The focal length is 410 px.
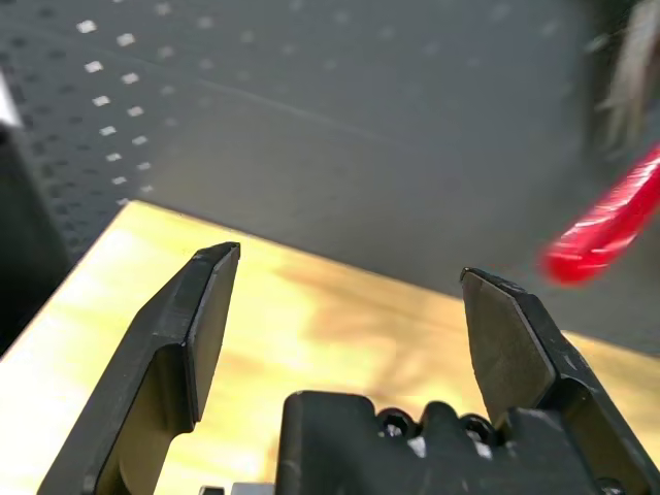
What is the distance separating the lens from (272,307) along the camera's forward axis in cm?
30.5

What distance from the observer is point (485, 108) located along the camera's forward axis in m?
0.22

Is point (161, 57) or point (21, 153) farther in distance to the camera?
point (21, 153)

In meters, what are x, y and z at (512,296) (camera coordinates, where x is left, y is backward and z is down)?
(-0.047, -0.101, 0.011)

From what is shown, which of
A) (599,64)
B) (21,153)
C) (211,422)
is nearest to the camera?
(599,64)

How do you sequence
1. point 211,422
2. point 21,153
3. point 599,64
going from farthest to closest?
point 21,153 > point 211,422 > point 599,64

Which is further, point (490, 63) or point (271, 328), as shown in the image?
point (271, 328)

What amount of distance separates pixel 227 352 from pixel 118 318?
81mm

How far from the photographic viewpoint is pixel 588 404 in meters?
0.07

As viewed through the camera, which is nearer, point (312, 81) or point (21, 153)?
point (312, 81)

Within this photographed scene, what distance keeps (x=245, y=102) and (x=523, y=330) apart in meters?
0.21

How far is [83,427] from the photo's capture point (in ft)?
0.20

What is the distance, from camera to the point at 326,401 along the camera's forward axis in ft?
0.22

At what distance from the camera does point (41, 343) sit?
263mm

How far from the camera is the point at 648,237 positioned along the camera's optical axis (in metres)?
0.27

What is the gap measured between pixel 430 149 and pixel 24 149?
30.1 cm

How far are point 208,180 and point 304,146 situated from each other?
8.3 cm

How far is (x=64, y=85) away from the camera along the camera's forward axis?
25.8 centimetres

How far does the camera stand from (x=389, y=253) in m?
0.32

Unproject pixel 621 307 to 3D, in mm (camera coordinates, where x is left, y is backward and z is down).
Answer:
(-239, -322, 44)

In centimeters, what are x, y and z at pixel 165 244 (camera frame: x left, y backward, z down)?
(13.1, -32.8, -0.7)

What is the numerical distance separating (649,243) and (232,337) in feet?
0.97

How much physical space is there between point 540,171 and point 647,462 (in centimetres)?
21.5
